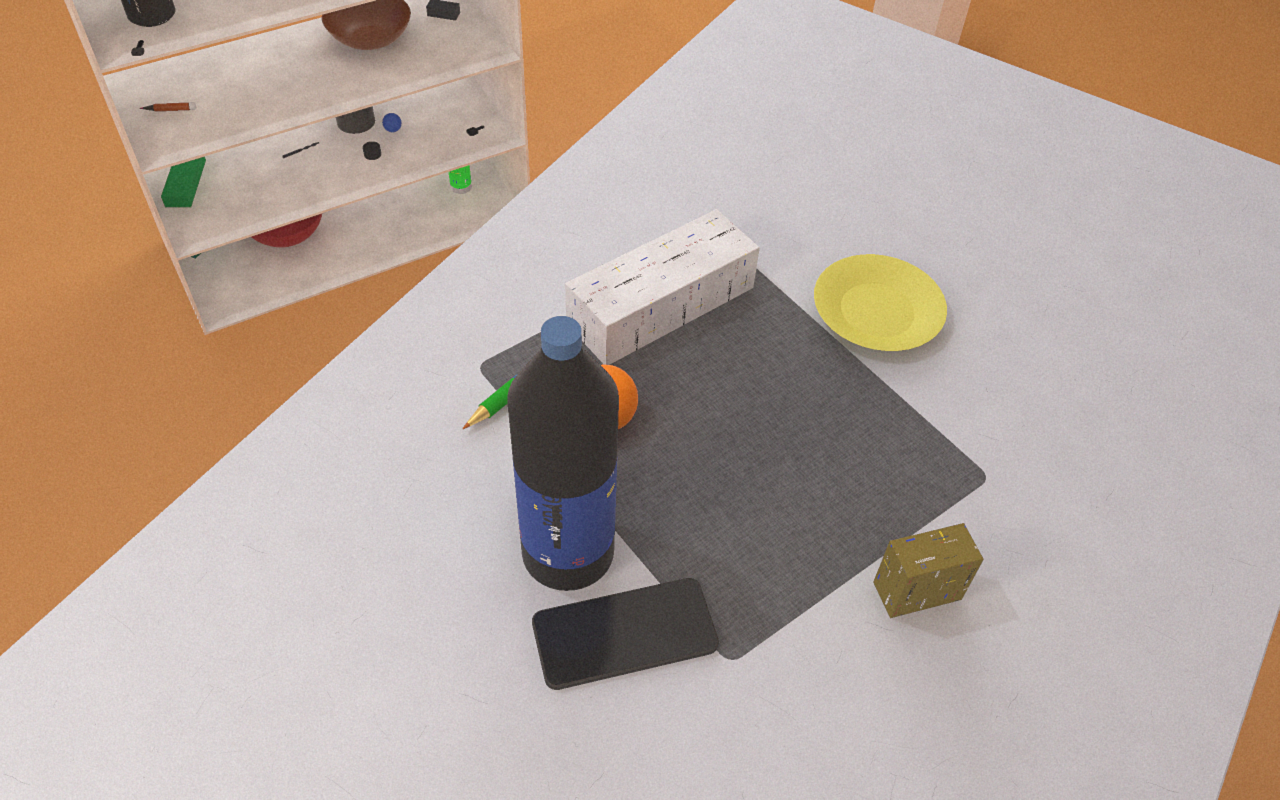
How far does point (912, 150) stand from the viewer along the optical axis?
144.7cm

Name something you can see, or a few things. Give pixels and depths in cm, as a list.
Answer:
- plate [880, 302]: 126.7 cm
- phone [623, 633]: 99.4 cm

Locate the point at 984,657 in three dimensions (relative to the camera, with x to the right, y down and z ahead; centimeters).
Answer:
(31.1, 23.3, 100.1)

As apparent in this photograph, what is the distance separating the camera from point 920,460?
3.725 feet

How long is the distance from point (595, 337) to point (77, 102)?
209.6 cm

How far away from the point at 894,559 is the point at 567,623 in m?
0.30

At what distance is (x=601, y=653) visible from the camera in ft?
3.22

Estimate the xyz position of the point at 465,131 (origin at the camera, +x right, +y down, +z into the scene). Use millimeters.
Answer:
(-367, -565, 2333)

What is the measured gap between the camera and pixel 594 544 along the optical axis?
980mm

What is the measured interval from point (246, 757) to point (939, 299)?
85.1 centimetres

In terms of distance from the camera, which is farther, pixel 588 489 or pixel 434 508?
pixel 434 508

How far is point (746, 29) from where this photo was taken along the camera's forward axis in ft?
5.27

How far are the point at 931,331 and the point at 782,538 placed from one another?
31.8 cm

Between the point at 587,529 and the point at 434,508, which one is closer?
the point at 587,529

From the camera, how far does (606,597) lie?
3.334 ft

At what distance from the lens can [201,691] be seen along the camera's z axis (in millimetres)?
956

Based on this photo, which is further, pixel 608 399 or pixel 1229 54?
pixel 1229 54

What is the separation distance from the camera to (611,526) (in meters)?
0.99
